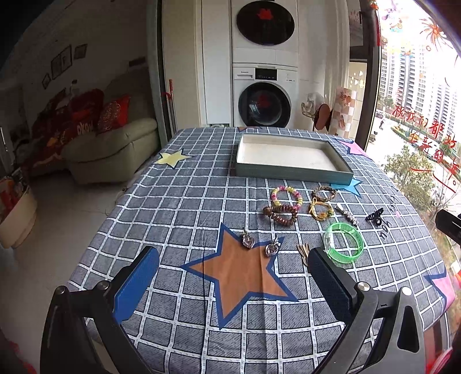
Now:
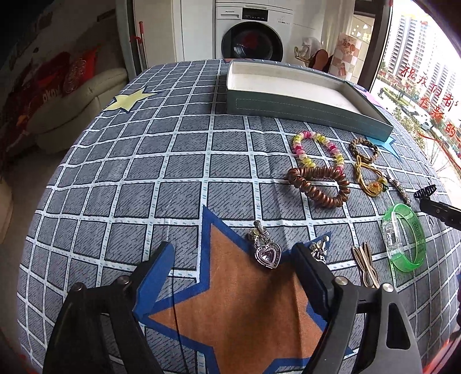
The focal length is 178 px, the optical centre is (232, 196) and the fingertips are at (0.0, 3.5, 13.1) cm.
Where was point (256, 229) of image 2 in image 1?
[244, 233]
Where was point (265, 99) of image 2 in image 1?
[259, 168]
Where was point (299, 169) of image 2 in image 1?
[270, 207]
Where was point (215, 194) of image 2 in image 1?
[227, 217]
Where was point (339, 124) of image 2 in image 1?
[310, 178]
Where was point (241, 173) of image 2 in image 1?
[240, 209]
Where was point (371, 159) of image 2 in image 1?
[328, 199]
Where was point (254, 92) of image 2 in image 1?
[253, 164]
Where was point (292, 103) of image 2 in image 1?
[277, 169]
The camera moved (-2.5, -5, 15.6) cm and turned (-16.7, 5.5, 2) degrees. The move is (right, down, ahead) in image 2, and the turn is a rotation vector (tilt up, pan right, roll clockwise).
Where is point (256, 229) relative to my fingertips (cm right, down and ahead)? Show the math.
Same point in image 1: (244, 233)
Lens distortion: small
Corrected for the turn = (244, 233) rotated by (16.7, -5.5, -2) degrees = (227, 180)
Disparity in y = 180 - 229 = -49 px
Pixels from centre = 180 - 196 = -16 px
Depth = (focal length · move down - pixels from centre · move ahead) / disparity = (178 · (-5) - (-16) · 15.6) / (-49) = (-890 - (-249.6)) / (-49) = -640.4 / (-49) = 13.1 cm
Right of the camera = (x - centre x) · depth / focal length = (256 - 232) · 13.1 / 178 = 1.8 cm
Down from the camera = (y - centre y) · depth / focal length = (229 - 196) · 13.1 / 178 = 2.4 cm
From the fingertips = (right, down, depth) - fingertips = (1.8, 2.4, 13.1) - (0.0, 3.5, 13.1) = (1.8, -1.1, 0.0) cm
Between the fingers? maybe
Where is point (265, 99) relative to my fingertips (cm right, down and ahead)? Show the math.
Same point in image 1: (259, 168)
Lens distortion: too large to triangulate
Estimated depth ≈ 20.1 cm
Right of the camera ≈ 4.2 cm
Down from the camera ≈ -12.4 cm
From the fingertips = (right, down, depth) - fingertips = (4.2, -12.4, 20.1) - (0.0, 3.5, 13.1) = (4.2, -15.9, 7.0) cm
Between the fingers? no
